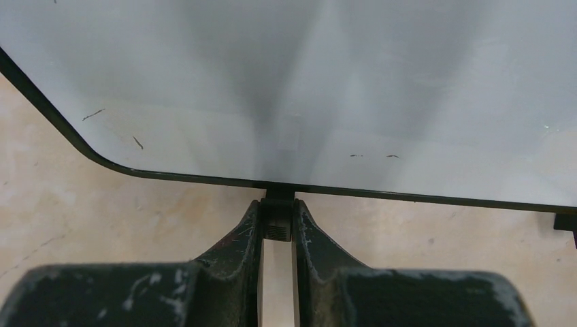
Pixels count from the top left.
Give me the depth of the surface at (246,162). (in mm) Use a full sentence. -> From the lens, the surface at (246,162) is about 115 mm away.
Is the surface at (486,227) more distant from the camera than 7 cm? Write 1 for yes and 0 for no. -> 1
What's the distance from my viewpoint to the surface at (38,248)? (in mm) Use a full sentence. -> The surface at (38,248) appears at a camera distance of 154 mm.
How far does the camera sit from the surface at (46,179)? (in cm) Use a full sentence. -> Looking through the camera, the surface at (46,179) is about 15.2 cm away.
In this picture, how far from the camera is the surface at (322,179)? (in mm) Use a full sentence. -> From the lens, the surface at (322,179) is about 121 mm away.
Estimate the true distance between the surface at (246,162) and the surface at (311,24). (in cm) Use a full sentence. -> Taking depth into account, the surface at (246,162) and the surface at (311,24) are 6.3 cm apart.
